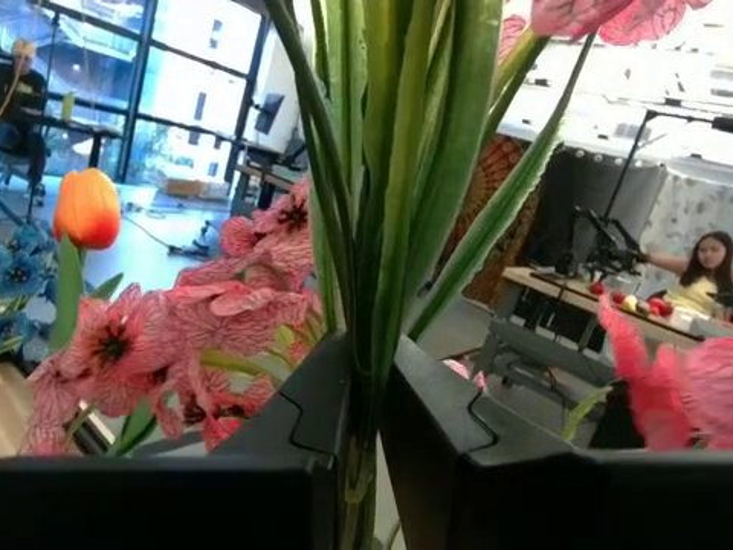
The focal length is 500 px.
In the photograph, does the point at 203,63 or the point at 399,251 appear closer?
the point at 399,251

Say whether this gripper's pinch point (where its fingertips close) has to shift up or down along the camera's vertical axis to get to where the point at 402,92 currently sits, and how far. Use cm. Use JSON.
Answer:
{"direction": "up", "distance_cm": 4.9}

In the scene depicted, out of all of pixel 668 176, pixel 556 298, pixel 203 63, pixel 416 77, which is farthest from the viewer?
pixel 203 63

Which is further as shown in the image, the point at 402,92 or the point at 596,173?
the point at 596,173

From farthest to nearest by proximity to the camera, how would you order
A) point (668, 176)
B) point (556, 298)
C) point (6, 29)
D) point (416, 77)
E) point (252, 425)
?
point (668, 176)
point (6, 29)
point (556, 298)
point (416, 77)
point (252, 425)

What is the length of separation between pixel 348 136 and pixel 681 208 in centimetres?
480.5

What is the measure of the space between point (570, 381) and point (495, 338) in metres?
0.45

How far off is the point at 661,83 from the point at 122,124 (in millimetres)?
4713

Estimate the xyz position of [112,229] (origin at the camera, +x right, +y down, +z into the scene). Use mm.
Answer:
(-148, -26, 277)

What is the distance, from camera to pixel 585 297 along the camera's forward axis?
253.0 centimetres

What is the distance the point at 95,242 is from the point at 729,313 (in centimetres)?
297.8

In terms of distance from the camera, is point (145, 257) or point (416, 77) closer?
point (416, 77)

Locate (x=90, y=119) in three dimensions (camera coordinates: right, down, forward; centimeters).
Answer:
(-247.7, -139.3, 423.5)

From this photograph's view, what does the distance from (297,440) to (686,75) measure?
506.2 cm

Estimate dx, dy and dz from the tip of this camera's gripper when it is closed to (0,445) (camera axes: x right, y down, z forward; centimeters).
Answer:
(-37.5, 15.7, 36.6)

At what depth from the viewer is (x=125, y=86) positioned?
4.39m

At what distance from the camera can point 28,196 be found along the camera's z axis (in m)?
3.90

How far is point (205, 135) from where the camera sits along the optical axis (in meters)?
5.01

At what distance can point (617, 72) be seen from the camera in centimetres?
443.5

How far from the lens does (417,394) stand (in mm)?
77

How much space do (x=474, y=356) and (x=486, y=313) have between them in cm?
131.2

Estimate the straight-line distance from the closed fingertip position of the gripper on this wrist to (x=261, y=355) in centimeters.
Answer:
4.5

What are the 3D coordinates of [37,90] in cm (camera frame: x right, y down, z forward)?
(-257.7, -144.3, 364.3)

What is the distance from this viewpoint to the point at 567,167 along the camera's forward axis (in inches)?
183.84

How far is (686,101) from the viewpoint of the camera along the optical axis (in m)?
4.14

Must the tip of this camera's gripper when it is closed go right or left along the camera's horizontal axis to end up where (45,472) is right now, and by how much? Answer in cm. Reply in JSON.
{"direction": "left", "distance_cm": 2.3}

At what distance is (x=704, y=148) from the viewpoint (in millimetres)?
3822
